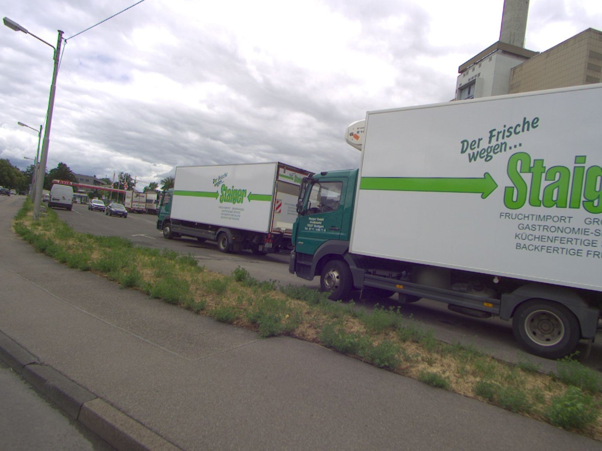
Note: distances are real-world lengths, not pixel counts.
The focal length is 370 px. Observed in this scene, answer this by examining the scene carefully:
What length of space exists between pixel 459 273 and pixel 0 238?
40.1ft

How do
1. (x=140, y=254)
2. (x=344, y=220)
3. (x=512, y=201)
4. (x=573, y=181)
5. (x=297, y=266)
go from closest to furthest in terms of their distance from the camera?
1. (x=573, y=181)
2. (x=512, y=201)
3. (x=344, y=220)
4. (x=297, y=266)
5. (x=140, y=254)

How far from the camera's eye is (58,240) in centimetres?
1092

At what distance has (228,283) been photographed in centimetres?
642

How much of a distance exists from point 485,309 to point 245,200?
11143 mm

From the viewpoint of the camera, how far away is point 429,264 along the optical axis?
5.91 metres

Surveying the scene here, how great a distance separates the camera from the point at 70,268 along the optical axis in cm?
747

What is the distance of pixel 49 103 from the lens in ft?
56.9

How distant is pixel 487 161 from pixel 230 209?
1185 cm

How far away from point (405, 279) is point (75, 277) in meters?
5.79

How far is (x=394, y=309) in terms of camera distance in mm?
7177

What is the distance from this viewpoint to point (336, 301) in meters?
7.15

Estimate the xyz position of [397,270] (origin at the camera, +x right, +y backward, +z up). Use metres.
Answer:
(1.88, -7.15, -0.86)

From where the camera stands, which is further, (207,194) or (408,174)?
(207,194)

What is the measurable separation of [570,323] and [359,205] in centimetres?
365

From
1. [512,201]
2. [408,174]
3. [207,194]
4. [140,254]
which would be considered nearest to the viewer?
[512,201]

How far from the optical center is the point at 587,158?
4726mm

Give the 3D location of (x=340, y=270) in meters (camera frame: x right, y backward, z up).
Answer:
(0.77, -7.17, -0.85)

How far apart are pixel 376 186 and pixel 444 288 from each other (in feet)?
6.93

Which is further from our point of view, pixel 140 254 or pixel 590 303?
pixel 140 254

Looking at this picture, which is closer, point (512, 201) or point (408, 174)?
point (512, 201)

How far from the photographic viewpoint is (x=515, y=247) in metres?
5.16

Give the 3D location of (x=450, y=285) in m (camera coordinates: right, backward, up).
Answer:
(2.67, -6.47, -1.02)
